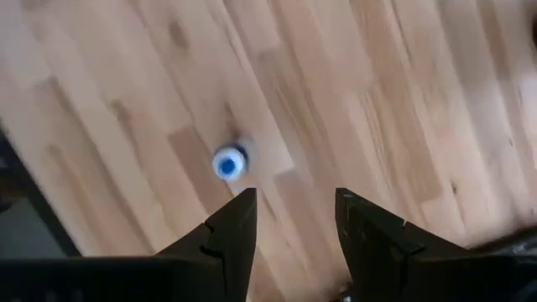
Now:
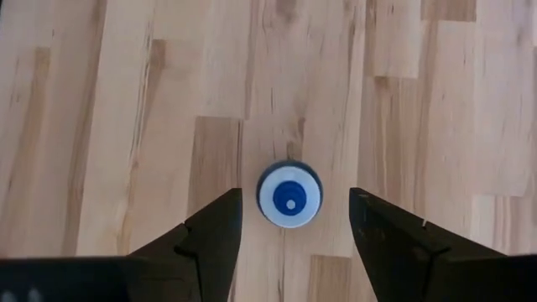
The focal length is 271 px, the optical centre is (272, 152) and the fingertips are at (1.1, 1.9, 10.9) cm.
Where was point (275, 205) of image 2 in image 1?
[223, 171]
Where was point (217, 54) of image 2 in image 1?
[155, 92]
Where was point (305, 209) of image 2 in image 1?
[236, 167]
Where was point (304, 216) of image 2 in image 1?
[235, 173]
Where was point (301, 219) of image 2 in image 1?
[236, 172]
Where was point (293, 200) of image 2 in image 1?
[229, 167]
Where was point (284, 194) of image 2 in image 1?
[224, 165]
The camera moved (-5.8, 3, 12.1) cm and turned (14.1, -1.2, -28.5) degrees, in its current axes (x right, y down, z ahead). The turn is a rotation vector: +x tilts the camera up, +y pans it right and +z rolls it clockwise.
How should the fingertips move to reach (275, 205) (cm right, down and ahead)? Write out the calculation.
Same point in image 1: (223, 171)
Lens distortion: small
Corrected for the turn = (223, 171) rotated by (-14.1, 1.2, 28.5) degrees = (207, 212)
Shift in x = 207 - 275 = -68 px
Pixels from centre = 207 - 272 = -65 px
Depth = (focal length * move right - pixels from centre * move ahead) / shift = (271 * (-5.8) - (-65) * 12.1) / (-68) = (-1571.8 - (-786.5)) / (-68) = -785.3 / (-68) = 11.5 cm
Right of the camera = (x - centre x) * depth / focal length = (275 - 272) * 11.5 / 271 = 0.1 cm
Down from the camera = (y - centre y) * depth / focal length = (205 - 152) * 11.5 / 271 = 2.2 cm
From the fingertips = (right, down, depth) - fingertips = (0.1, 2.2, 11.5) - (1.1, 1.9, 10.9) = (-1.0, 0.3, 0.6) cm
If I closed now, would that point be between the fingertips? yes
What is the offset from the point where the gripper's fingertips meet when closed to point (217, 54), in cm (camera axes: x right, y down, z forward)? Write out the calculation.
Same point in image 1: (155, 92)
Lens distortion: small
Corrected for the turn = (155, 92) rotated by (-14.1, 1.2, 28.5) degrees = (191, 113)
Shift in y = 113 - 54 = 59 px
Pixels from centre = 113 - 152 = -39 px
Depth = (focal length * move down - pixels from centre * move ahead) / shift = (271 * 3 - (-39) * 12.1) / 59 = (813 - (-471.9)) / 59 = 1284.9 / 59 = 21.8 cm
Right of the camera = (x - centre x) * depth / focal length = (217 - 272) * 21.8 / 271 = -4.4 cm
Down from the camera = (y - centre y) * depth / focal length = (54 - 152) * 21.8 / 271 = -7.9 cm
From the fingertips = (right, down, depth) - fingertips = (-4.4, -7.9, 21.8) - (1.1, 1.9, 10.9) = (-5.5, -9.8, 10.9) cm
If I closed now, would that point be between the fingertips? no
